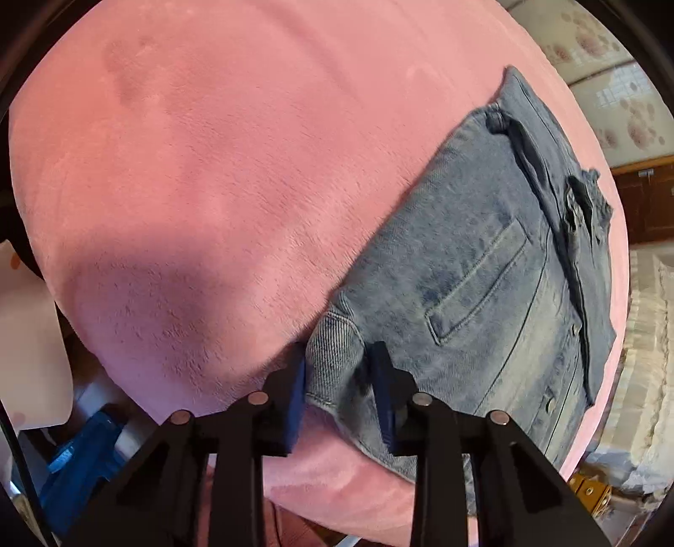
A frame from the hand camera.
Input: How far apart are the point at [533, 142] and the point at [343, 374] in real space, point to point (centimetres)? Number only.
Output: 27
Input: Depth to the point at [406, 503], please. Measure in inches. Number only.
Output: 6
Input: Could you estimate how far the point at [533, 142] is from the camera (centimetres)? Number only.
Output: 17
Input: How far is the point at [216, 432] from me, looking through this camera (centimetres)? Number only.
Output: 6
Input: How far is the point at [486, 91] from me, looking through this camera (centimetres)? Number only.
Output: 18
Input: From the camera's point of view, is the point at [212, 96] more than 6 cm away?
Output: Yes
